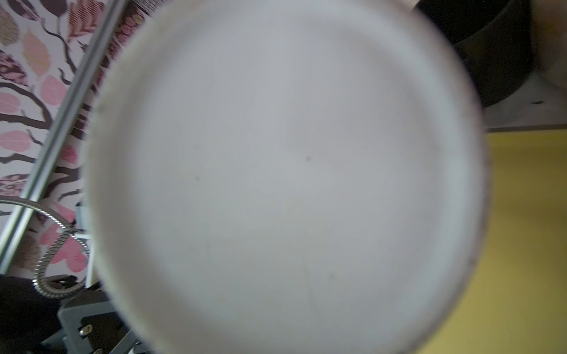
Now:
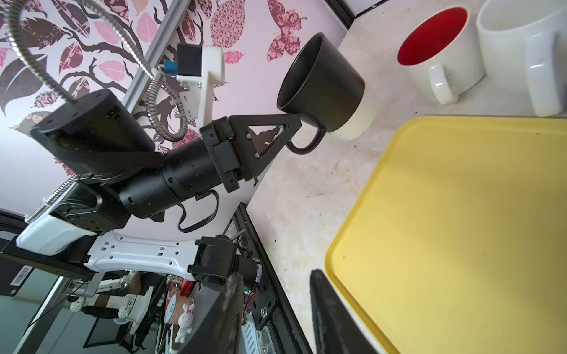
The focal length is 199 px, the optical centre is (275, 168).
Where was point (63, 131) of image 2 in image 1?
moved
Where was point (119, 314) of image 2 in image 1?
out of view
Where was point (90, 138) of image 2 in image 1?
moved
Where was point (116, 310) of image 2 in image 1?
out of view
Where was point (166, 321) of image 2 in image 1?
out of view
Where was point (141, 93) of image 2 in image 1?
[55, 159]
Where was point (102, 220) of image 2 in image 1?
moved
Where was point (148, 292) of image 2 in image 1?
out of view
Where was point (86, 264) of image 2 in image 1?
moved
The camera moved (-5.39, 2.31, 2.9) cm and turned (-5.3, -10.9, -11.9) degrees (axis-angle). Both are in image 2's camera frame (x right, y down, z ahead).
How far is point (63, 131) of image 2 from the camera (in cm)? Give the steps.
Same point in image 1: it moved, so can't triangulate
Depth ≈ 14.8 cm
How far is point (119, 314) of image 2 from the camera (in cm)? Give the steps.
Same point in image 1: out of view, so can't triangulate
Depth ≈ 100.9 cm
